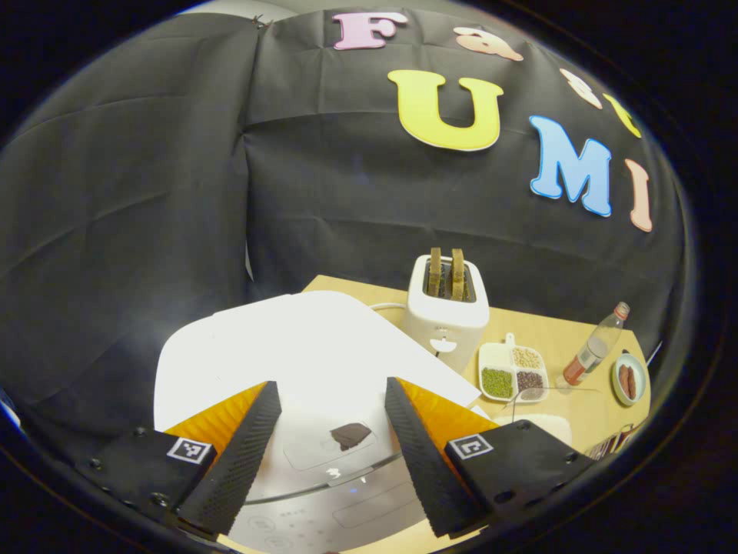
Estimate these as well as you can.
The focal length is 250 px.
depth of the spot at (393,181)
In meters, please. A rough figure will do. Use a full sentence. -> The scene depth at the spot at (393,181) is 0.54 m.
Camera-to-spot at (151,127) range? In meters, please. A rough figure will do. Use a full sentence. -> Measured from the camera, the spot at (151,127) is 0.30 m away.
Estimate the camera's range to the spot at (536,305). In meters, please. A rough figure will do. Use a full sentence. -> The spot at (536,305) appears at a camera distance of 0.57 m.
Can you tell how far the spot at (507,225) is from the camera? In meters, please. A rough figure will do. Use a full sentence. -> Seen from the camera, the spot at (507,225) lies at a depth of 0.51 m.
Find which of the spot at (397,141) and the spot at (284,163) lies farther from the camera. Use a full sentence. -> Comparing how far the spot at (397,141) and the spot at (284,163) are from the camera, the farther is the spot at (284,163).
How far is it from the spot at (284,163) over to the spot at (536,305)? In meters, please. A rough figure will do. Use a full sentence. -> The direct distance between the spot at (284,163) and the spot at (536,305) works out to 0.83 m.
